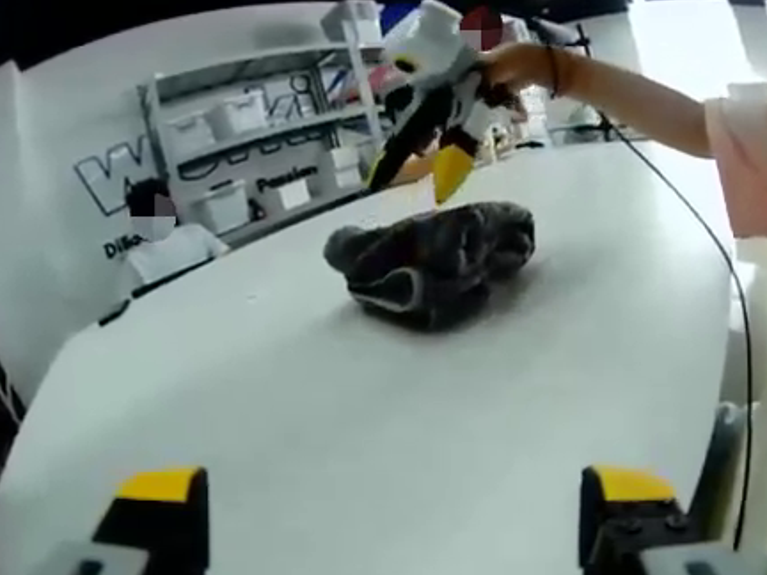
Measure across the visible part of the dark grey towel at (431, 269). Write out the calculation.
Physical span ≈ 20.4 cm
Edges: (349, 284), (532, 251)
Apparent span = √((532 - 349)² + (284 - 251)²) = 186 px
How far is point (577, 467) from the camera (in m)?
0.166
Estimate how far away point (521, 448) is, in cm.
19.2
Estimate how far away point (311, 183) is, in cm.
280.0
